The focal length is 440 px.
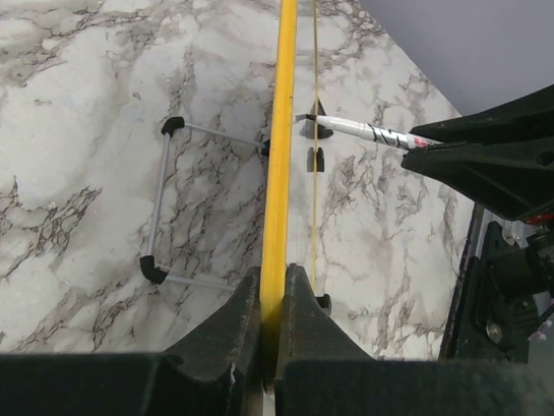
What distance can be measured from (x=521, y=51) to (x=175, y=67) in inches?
21.75

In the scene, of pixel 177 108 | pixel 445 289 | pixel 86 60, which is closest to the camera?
pixel 86 60

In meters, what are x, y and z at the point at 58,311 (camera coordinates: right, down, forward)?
(-0.147, 0.070, 0.300)

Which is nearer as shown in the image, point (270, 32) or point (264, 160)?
point (264, 160)

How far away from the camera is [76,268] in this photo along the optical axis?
0.317m

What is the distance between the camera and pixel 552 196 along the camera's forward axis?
232 mm

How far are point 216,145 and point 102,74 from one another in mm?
115

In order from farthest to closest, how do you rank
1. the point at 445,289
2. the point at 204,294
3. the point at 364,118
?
the point at 364,118 > the point at 445,289 > the point at 204,294

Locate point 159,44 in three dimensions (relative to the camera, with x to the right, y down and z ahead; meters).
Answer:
(-0.116, -0.161, 0.443)

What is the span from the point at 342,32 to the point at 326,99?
0.494 ft

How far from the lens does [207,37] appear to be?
48.5cm

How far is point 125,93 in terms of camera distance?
398 millimetres

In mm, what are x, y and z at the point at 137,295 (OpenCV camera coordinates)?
(-104, 66, 332)

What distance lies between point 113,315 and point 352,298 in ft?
0.771

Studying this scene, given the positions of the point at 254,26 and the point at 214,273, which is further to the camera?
the point at 254,26

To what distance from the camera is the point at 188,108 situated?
43.1 cm

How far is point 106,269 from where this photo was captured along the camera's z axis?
328 millimetres

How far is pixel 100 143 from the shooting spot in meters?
0.365

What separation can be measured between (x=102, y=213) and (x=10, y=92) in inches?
4.50

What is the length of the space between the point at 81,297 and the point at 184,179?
0.436 feet

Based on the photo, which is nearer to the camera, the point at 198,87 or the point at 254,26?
the point at 198,87

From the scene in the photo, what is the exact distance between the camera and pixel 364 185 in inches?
20.94

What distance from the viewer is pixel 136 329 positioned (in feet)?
1.056
